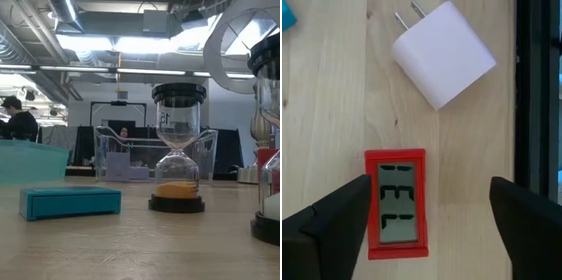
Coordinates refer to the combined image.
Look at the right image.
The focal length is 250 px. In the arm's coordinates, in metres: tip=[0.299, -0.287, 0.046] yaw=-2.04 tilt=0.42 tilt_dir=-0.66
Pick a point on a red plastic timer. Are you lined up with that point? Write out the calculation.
Red plastic timer: pixel (397, 204)
Going straight down, the gripper lands at: (418, 179)
Error right in the picture ≈ -0.012 m
Error up in the picture ≈ -0.014 m
Picture right, in the arm's axes = (cos(yaw), sin(yaw)) = (cos(-2.04), sin(-2.04)) = (-0.452, -0.892)
Picture up, in the arm's axes = (-sin(yaw), cos(yaw)) = (0.892, -0.452)
Move = error right × picture right + error up × picture up = -0.012 × (-0.452, -0.892) + (-0.014) × (0.892, -0.452) = (-0.007, 0.017) m
Target = tip + move = (0.299, -0.287) + (-0.007, 0.017) = (0.292, -0.270) m
Distance to move = √((-0.007)² + 0.017²) = 0.018 m
Lined up (within 0.02 m)? 0.018 < 0.02, so yes
